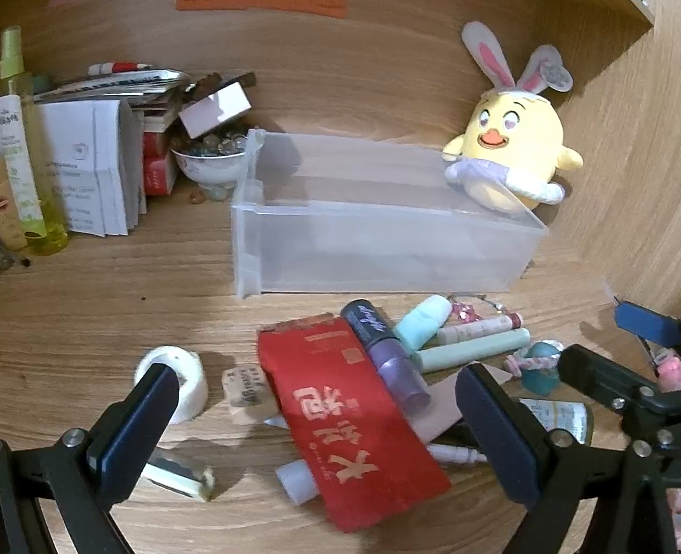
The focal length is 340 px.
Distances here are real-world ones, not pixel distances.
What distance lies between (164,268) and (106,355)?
93 mm

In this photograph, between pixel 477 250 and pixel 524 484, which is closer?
pixel 524 484

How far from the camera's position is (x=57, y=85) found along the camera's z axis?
0.829 feet

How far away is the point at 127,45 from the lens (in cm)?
26.6

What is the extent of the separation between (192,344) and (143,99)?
20.8 cm

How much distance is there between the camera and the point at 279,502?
13.6 cm

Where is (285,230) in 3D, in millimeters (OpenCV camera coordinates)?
(-34, -29, 206)

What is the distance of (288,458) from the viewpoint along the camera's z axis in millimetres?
155

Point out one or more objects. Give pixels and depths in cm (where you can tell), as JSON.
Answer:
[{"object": "clear plastic bin", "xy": [388, 247]}, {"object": "yellow plush chick", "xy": [514, 148], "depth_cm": 35.2}, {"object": "red packet", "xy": [350, 426], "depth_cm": 14.7}, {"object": "eraser", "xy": [247, 391], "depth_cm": 16.2}, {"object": "purple bottle", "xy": [386, 355], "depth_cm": 17.9}, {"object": "white tape roll", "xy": [192, 393], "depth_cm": 15.2}]

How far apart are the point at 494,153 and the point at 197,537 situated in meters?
0.462

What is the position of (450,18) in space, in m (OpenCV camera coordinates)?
(0.161, -0.355, 0.343)

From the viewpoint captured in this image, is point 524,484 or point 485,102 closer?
point 524,484

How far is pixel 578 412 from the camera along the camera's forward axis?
13.8 centimetres

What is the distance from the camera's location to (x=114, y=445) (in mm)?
60

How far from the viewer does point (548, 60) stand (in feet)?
1.119

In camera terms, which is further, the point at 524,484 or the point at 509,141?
the point at 509,141

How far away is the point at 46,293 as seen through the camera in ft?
0.641

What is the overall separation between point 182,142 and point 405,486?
1.168 feet
